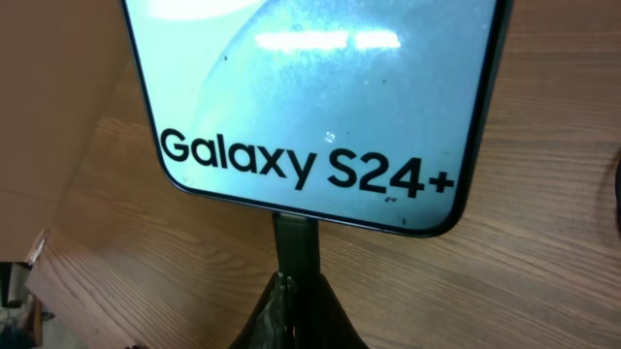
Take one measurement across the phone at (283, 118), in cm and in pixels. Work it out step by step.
Actual span ≈ 7.1 cm
Edge pixels: (149, 118), (484, 118)
Span in pixels = 484 - 149 = 335 px
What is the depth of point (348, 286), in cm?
40.4
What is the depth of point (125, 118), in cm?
71.9
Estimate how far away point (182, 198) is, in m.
0.57
